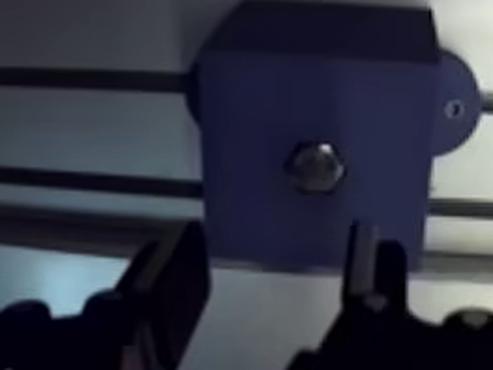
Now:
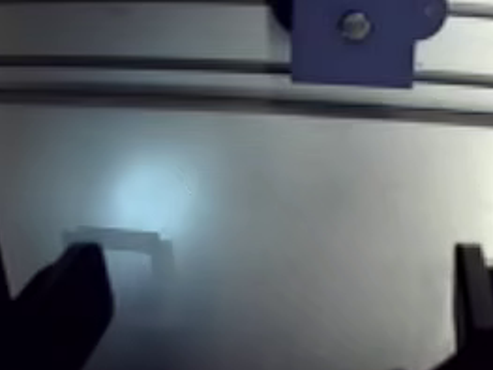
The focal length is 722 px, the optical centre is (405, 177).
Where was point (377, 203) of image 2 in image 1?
out of view
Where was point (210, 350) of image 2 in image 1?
out of view
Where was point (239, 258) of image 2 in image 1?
out of view
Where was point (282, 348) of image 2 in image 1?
out of view
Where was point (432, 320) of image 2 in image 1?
out of view
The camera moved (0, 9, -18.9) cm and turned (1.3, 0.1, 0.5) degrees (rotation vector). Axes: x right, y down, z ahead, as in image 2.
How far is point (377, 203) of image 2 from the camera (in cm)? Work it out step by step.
Same point in image 1: out of view, so can't triangulate
Depth by eye: about 53.5 cm
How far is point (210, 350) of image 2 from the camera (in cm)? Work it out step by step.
Same point in image 1: out of view, so can't triangulate
Depth by eye: about 58.9 cm
